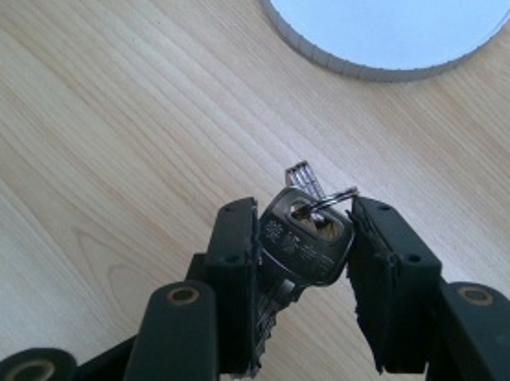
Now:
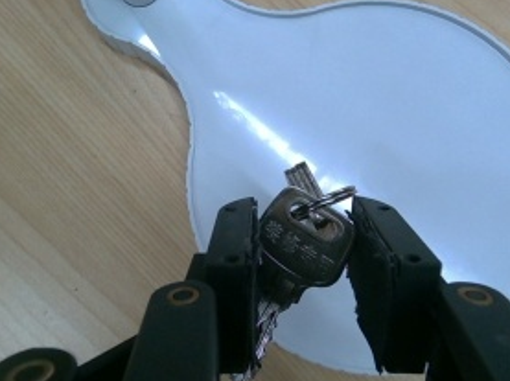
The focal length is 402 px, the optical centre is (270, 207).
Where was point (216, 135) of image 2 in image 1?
out of view
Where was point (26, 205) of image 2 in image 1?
out of view
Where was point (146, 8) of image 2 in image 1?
out of view
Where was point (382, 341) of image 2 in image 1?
on the gripper
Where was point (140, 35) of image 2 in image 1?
out of view
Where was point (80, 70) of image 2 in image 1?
out of view
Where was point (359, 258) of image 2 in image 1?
on the gripper
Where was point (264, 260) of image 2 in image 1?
on the gripper
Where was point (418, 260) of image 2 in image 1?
on the gripper
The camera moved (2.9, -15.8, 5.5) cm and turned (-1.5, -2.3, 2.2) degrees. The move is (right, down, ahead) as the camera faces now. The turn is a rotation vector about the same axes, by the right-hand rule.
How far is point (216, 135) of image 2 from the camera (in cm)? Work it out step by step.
Same point in image 1: out of view, so can't triangulate
Estimated depth ≈ 18.5 cm
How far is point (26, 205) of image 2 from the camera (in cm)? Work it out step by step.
Same point in image 1: out of view, so can't triangulate
Estimated depth ≈ 19.6 cm
